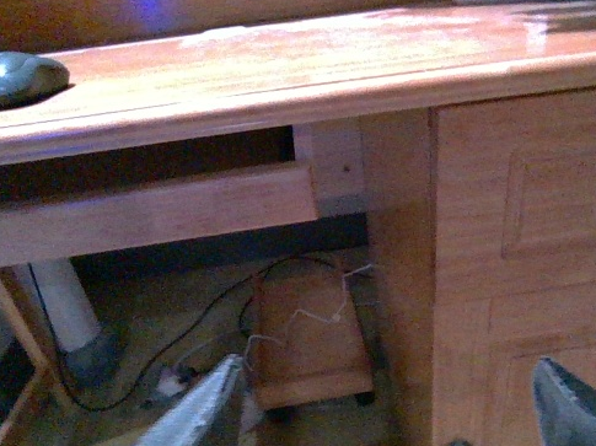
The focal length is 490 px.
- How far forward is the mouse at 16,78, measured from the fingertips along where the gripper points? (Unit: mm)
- around 338 millimetres
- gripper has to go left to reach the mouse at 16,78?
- yes
